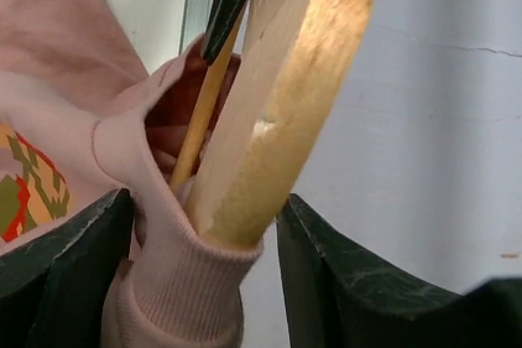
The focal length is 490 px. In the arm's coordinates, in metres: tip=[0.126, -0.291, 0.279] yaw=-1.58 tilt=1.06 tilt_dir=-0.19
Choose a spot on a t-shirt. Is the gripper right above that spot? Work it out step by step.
T-shirt: at (52, 62)
Spot straight below the gripper: (203, 202)
Offset right in the picture ~ -0.056 m
Offset up in the picture ~ 0.115 m
Picture right, in the arm's axes = (cos(yaw), sin(yaw)) = (cos(-1.58), sin(-1.58)) = (-0.009, -1.000)
Picture up, in the arm's axes = (-sin(yaw), cos(yaw)) = (1.000, -0.009)
Move = offset right * picture right + offset up * picture up = -0.056 * (-0.009, -1.000) + 0.115 * (1.000, -0.009) = (0.116, 0.055) m
New position = tip + move = (0.126, -0.291) + (0.116, 0.055) = (0.242, -0.236) m
Length of the move = sqrt(0.116**2 + 0.055**2) = 0.128 m
Lined up (within 0.02 m)? 0.128 >= 0.02, so no
